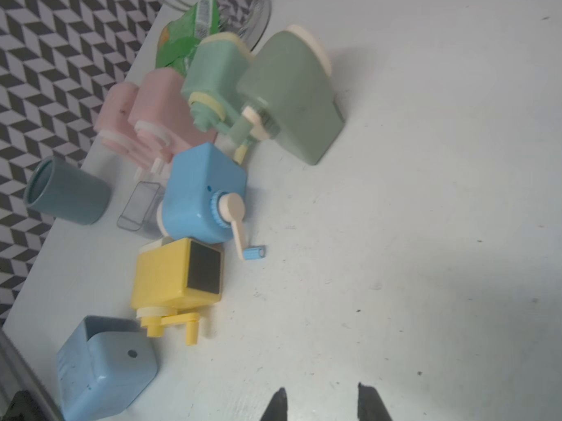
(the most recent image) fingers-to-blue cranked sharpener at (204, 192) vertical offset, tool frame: up: 0.5 inches
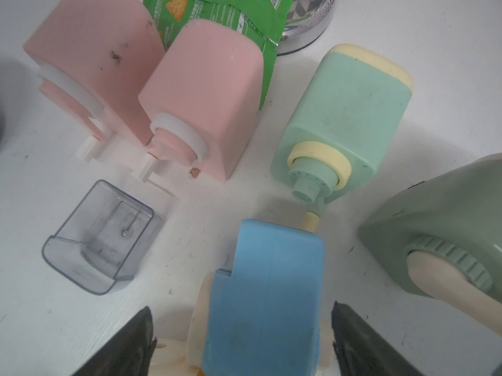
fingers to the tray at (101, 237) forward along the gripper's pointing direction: 2.9 inches
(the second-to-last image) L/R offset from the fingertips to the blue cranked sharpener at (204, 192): left: 3.5 inches
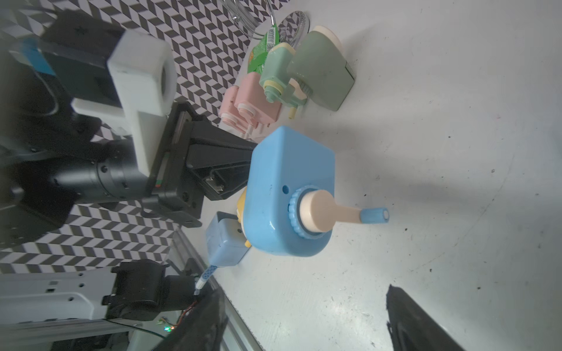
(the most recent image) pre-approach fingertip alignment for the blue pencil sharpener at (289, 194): left: 0.2 inches; up: 0.9 inches
